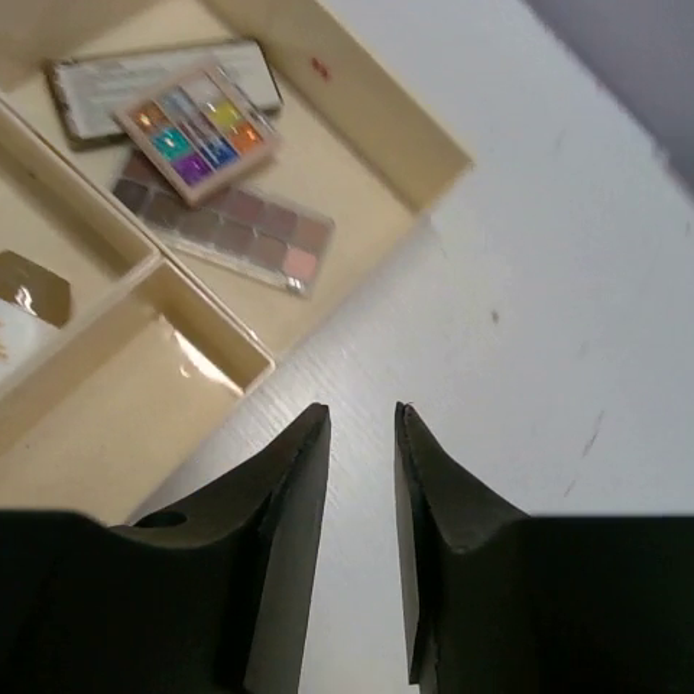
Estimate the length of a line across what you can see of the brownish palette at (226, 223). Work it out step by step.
Actual size ≈ 12.5 cm
Opposite edges: (116, 182), (321, 258)
Size in pixels = √((321 − 116)² + (258 − 182)²) = 219 px
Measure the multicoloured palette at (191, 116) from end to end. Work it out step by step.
Actual size ≈ 7.0 cm
Opposite edges: (168, 82), (232, 179)
Size in pixels = √((232 − 168)² + (179 − 82)²) = 116 px
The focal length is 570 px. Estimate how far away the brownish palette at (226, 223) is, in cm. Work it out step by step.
Distance = focal length × actual size / size in pixels = 570 × 12.5 / 219 = 32.5 cm
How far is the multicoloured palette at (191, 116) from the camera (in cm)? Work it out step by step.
Distance = focal length × actual size / size in pixels = 570 × 7.0 / 116 = 34.4 cm
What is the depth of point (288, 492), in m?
0.09
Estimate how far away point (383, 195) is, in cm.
38.2
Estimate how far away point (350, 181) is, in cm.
37.7
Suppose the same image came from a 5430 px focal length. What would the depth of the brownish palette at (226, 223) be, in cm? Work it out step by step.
Distance = focal length × actual size / size in pixels = 5430 × 12.5 / 219 = 309.9 cm
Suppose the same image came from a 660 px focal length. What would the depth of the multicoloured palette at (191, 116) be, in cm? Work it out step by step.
Distance = focal length × actual size / size in pixels = 660 × 7.0 / 116 = 39.8 cm
